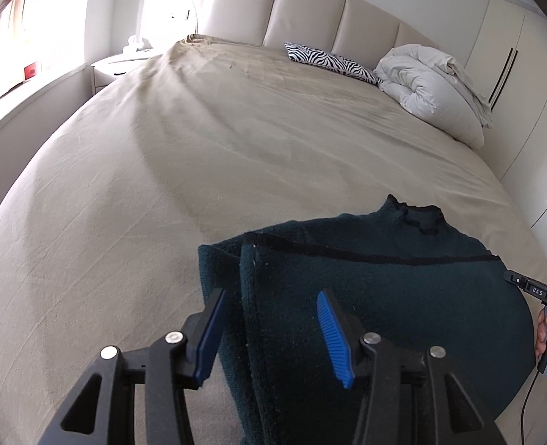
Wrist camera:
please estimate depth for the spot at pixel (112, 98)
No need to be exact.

around 31 cm

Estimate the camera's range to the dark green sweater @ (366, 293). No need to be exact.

around 16 cm

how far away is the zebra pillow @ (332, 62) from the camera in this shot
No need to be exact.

around 103 cm

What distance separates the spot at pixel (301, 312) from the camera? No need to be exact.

around 13 cm

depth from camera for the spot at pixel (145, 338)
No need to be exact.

around 11 cm

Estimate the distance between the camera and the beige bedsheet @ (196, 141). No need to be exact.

around 25 cm

